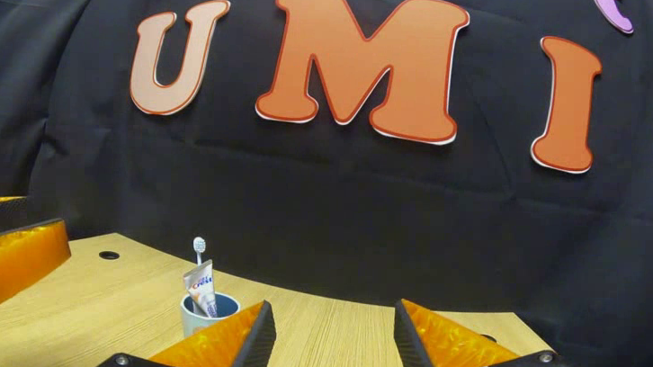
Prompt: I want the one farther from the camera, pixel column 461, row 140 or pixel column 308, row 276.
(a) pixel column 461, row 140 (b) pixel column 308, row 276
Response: b

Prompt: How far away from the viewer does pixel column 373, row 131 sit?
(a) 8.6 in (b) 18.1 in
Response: b

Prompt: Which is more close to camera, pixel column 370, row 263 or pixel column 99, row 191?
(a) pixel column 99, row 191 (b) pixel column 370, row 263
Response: b

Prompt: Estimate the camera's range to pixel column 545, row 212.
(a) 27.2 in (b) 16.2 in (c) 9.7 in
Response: b

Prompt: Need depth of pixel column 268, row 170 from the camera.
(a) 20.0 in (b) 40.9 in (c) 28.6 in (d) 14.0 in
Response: a

